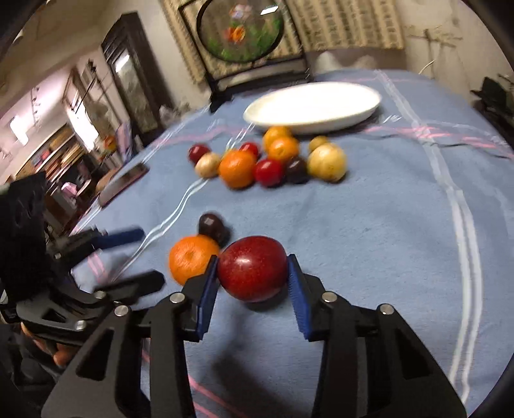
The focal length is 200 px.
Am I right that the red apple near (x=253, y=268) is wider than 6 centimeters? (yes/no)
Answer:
No
